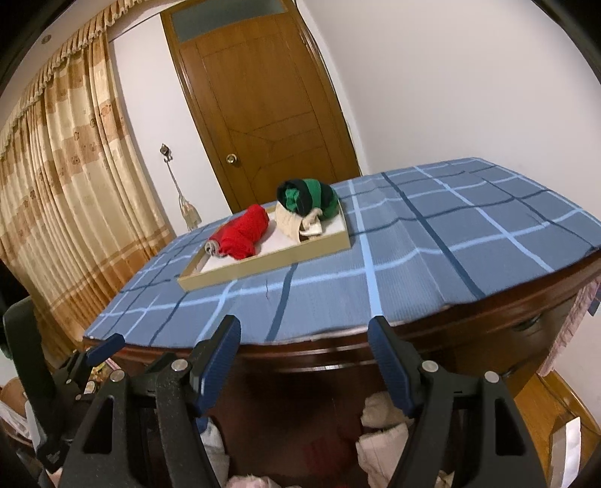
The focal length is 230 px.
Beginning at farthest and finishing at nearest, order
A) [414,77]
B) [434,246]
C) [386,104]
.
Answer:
[386,104]
[414,77]
[434,246]

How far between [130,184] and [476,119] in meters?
1.69

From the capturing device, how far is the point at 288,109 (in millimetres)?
1231

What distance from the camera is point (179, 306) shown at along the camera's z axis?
350 mm

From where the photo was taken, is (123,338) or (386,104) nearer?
(123,338)

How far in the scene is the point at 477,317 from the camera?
166mm

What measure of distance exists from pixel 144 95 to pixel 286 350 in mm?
1715

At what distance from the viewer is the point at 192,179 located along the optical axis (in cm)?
129.7

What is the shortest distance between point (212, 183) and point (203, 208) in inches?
6.86

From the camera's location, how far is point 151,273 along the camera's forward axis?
57.1cm

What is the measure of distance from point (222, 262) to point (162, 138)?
1.27 meters

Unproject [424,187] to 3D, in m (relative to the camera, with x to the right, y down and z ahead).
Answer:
(0.268, -0.157, 0.443)

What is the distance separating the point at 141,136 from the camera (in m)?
1.07

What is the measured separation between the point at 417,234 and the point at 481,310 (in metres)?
0.16

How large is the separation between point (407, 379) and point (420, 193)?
44.8 centimetres

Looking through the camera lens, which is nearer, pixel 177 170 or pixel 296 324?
pixel 296 324

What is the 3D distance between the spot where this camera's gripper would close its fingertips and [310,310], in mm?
122

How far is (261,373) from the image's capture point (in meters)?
0.24

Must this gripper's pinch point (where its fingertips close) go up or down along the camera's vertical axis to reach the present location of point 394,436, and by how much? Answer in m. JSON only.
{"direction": "down", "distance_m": 0.160}

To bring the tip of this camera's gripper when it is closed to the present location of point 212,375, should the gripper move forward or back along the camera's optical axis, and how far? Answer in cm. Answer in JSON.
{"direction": "back", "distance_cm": 5.4}

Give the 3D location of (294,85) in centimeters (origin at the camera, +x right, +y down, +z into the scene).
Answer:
(-5.6, -109.7, 116.3)

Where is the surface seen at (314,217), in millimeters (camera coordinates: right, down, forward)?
(19, -71, 387)

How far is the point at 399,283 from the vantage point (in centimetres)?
23.3

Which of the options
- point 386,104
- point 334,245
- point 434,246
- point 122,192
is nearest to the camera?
point 434,246

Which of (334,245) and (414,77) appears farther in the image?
(414,77)

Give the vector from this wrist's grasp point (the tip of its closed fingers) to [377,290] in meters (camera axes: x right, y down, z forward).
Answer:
(0.079, -0.002, 0.109)

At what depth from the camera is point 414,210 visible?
1.213ft
